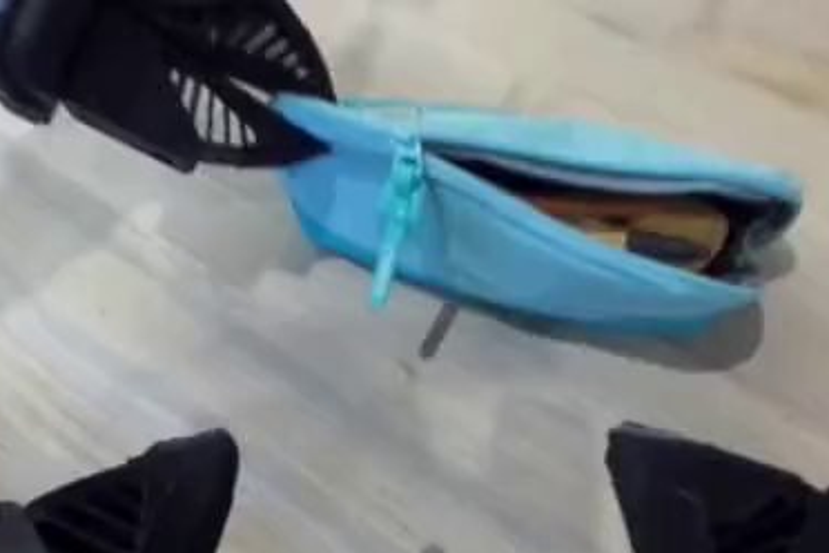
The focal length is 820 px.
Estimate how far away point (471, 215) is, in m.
0.332
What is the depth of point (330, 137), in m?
0.337
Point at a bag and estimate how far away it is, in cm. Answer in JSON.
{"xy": [449, 192], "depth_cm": 32.5}
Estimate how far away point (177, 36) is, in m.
0.314
